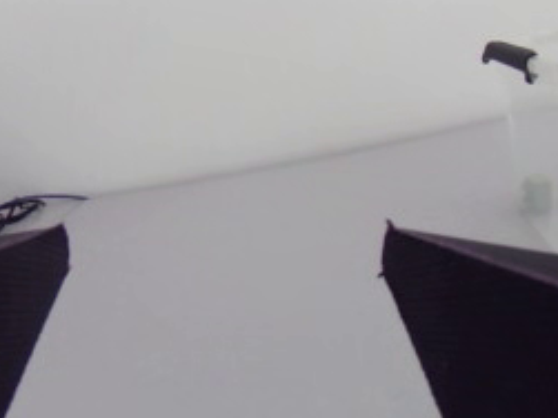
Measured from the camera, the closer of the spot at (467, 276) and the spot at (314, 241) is the spot at (467, 276).
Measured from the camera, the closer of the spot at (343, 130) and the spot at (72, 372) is the spot at (72, 372).
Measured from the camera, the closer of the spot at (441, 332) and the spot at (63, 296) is the spot at (441, 332).
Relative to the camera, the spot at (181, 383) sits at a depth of 14.2 inches.
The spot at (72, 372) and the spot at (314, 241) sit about 11.1 inches from each other.
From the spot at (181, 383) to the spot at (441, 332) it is 12.2 inches.
